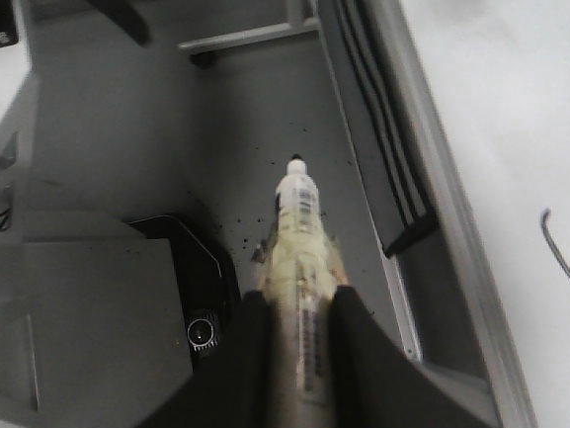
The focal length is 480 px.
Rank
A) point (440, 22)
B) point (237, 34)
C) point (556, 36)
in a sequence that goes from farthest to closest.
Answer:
point (237, 34) → point (440, 22) → point (556, 36)

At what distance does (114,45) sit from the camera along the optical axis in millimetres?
1270

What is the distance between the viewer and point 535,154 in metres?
0.241

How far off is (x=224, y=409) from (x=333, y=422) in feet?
0.092

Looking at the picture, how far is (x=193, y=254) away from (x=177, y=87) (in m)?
0.466

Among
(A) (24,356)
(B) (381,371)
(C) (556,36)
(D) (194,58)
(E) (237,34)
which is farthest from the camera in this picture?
(D) (194,58)

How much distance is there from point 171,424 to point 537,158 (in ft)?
0.758

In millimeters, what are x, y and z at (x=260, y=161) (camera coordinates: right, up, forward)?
(-60, 128, 1177)

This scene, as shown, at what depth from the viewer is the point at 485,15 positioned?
0.258m

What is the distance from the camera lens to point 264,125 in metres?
1.197

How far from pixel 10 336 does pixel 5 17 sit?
315 millimetres

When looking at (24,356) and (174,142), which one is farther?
(174,142)

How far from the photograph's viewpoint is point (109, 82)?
1.248 meters

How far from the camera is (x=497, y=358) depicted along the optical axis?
10.20 inches

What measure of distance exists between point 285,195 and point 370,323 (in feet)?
0.216

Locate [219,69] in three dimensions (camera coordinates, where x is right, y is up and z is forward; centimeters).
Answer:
(-16.7, 37.0, 123.7)

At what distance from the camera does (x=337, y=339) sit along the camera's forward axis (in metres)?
0.097

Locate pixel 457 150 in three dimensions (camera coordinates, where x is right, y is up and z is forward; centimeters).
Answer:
(10.0, 3.6, 27.6)

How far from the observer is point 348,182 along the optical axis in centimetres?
114.6

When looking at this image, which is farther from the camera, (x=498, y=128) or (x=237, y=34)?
(x=237, y=34)

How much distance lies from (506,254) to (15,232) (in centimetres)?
51.9

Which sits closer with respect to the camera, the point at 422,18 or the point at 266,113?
the point at 422,18

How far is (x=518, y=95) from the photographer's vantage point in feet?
0.808
